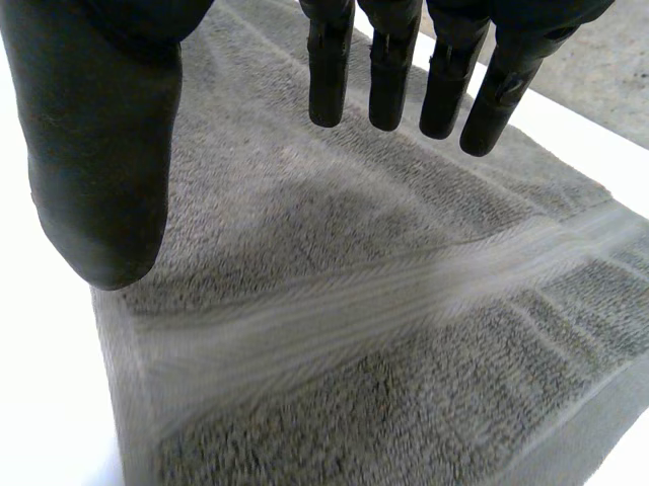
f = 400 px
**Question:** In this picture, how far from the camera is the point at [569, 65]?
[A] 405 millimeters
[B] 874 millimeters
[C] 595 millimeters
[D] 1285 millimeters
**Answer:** C

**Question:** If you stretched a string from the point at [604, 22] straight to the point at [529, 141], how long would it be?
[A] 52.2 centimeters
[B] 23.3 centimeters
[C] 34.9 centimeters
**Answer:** C

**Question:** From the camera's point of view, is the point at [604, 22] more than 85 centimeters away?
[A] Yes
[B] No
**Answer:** B

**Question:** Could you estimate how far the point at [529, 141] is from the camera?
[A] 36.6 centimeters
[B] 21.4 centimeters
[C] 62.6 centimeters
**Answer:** A

